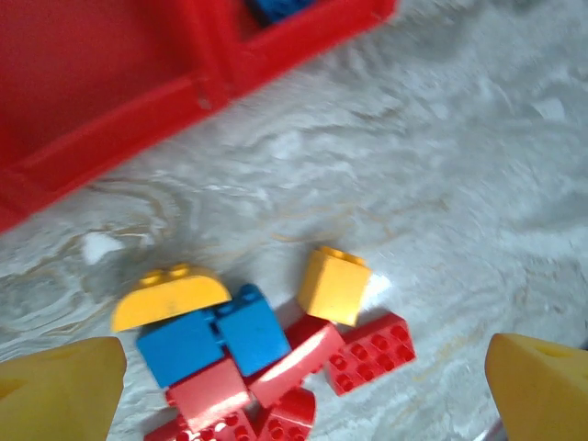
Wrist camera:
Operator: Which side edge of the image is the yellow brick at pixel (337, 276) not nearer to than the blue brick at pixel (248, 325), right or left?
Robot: Left
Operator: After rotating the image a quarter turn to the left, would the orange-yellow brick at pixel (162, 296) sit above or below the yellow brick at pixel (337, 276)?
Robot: Below
